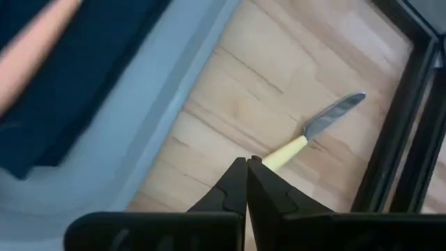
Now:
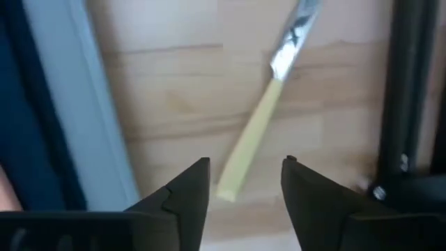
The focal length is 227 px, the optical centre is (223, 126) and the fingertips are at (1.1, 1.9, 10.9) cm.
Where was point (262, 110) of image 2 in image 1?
[285, 152]
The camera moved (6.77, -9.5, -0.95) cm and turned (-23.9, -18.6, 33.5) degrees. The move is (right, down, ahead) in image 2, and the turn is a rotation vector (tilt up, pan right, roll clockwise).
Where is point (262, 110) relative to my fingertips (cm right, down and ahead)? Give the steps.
In image 1: (285, 152)
Lens distortion: small
With the camera's turn undone = (285, 152) rotated by (23.9, 18.6, -33.5) degrees = (355, -19)
Shift in y = -19 - 110 = -129 px
Pixels from centre = -19 - 126 = -145 px
Depth = (focal length * move down - pixels from centre * move ahead) / shift = (227 * (-9.5) - (-145) * (-0.95)) / (-129) = (-2156.5 - 137.75) / (-129) = -2294.25 / (-129) = 17.8 cm
Right of the camera = (x - centre x) * depth / focal length = (262 - 223) * 17.8 / 227 = 3.1 cm
Down from the camera = (y - centre y) * depth / focal length = (110 - 126) * 17.8 / 227 = -1.3 cm
From the fingertips = (right, down, depth) - fingertips = (3.1, -1.3, 17.8) - (1.1, 1.9, 10.9) = (2.0, -3.2, 6.9) cm
Between the fingers? no
